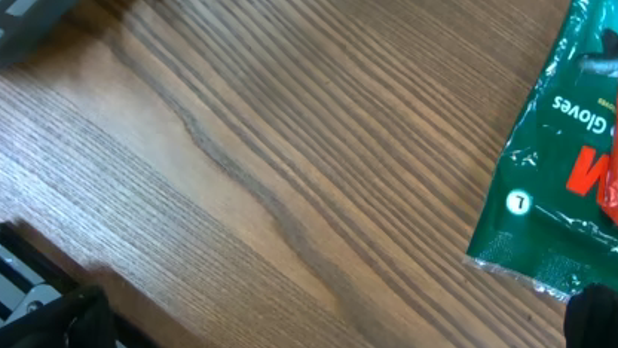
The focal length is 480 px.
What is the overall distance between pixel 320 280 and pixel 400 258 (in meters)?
0.05

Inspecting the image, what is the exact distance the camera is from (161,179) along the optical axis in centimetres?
30.7

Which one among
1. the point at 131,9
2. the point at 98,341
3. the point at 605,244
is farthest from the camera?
the point at 131,9

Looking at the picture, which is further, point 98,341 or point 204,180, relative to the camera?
point 204,180

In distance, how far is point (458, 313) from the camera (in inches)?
11.65

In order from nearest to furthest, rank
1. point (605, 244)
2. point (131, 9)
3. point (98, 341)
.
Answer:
point (98, 341) < point (605, 244) < point (131, 9)

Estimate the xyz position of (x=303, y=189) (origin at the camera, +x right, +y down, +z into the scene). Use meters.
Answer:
(-0.003, 0.009, 0.301)

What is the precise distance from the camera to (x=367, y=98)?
0.30m

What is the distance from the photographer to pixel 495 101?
0.951 ft

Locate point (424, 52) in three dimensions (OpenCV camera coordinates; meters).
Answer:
(0.072, -0.076, 0.292)

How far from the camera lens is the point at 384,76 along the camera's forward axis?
29.5cm

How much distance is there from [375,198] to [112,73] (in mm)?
181

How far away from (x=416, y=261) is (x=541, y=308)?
8.3 centimetres

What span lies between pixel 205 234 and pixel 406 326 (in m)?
0.14

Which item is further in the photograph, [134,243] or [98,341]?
[134,243]

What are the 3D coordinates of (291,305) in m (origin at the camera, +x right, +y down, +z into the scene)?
(-0.010, 0.080, 0.304)

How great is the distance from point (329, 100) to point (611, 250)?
189 mm

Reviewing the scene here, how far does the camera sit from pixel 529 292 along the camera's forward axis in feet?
0.96

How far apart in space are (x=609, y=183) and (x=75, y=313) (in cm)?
28.2

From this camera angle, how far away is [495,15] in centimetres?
28.8

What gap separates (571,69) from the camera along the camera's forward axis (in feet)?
0.90

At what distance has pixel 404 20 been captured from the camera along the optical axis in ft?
0.96

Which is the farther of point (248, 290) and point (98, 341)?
point (248, 290)
